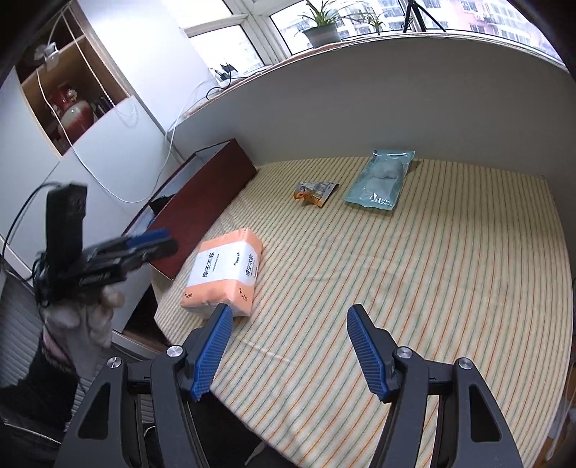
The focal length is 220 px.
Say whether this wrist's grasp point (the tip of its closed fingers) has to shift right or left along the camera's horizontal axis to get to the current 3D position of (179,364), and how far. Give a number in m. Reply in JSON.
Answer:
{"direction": "left", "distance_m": 0.041}

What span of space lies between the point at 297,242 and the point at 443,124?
10.39 inches

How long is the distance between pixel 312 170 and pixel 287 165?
0.258 ft

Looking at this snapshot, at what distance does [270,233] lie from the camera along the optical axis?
31.9 centimetres

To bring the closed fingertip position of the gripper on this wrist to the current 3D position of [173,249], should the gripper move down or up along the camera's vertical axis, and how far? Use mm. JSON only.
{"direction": "up", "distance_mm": 37}

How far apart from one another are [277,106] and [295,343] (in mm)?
369

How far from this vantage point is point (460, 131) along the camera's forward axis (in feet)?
0.658

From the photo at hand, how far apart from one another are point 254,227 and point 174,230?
154mm

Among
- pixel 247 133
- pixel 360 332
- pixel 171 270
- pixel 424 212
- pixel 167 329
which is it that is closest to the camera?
pixel 360 332

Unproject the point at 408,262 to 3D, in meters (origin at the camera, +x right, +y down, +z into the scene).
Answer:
(0.118, 0.013, 0.199)

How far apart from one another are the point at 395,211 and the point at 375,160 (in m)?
0.106

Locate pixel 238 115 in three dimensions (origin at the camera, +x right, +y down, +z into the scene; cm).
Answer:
(-10.4, -27.8, 39.3)

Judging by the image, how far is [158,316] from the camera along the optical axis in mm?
324

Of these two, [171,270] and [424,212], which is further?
[171,270]

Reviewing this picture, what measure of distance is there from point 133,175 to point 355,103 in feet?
2.084

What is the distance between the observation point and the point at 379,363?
0.069 metres

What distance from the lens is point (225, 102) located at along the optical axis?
37.6cm

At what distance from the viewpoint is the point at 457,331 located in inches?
5.39

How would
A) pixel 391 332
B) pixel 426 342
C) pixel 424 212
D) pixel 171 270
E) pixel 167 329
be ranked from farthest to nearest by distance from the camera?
pixel 171 270 > pixel 167 329 > pixel 424 212 > pixel 391 332 > pixel 426 342

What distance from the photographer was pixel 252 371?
0.648 feet

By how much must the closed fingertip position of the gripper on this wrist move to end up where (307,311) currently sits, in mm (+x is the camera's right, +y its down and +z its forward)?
(18, 25, 88)

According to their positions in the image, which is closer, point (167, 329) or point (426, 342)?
point (426, 342)

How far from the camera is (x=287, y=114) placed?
34.2 cm

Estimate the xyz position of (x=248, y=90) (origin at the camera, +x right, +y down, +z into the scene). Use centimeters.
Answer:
(-7.5, -29.2, 32.9)

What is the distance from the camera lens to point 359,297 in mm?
202

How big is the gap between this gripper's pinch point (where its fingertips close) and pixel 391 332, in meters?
0.100

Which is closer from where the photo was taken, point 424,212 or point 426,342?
point 426,342
